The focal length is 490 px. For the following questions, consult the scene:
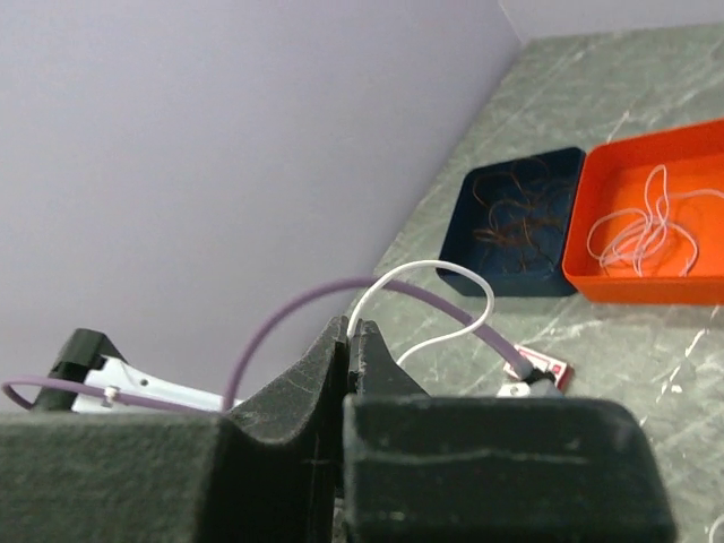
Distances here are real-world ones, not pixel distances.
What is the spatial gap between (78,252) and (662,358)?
70.7 cm

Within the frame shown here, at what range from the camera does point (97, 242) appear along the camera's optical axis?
2.185 feet

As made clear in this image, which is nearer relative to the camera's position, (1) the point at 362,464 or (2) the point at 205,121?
(1) the point at 362,464

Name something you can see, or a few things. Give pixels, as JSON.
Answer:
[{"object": "white cable", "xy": [490, 299]}]

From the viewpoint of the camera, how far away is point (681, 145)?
21.01 inches

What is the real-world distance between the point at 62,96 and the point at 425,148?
0.551 metres

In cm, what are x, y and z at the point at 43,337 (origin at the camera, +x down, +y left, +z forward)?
(8.9, 43.1, 67.0)

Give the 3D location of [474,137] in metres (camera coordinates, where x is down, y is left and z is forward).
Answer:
(-0.234, -0.196, 0.849)

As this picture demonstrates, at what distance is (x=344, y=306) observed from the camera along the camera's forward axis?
86.7 centimetres

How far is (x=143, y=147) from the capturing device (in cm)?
65.9

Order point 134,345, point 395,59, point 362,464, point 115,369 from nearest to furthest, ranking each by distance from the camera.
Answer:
point 362,464 → point 115,369 → point 134,345 → point 395,59

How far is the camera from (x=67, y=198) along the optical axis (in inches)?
24.97

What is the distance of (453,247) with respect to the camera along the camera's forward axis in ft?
2.282

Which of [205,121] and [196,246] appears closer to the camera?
[205,121]

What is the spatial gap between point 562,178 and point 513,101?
0.233 meters

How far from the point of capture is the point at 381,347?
4.49 inches

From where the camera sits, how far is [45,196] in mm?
622

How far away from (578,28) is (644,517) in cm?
92.0
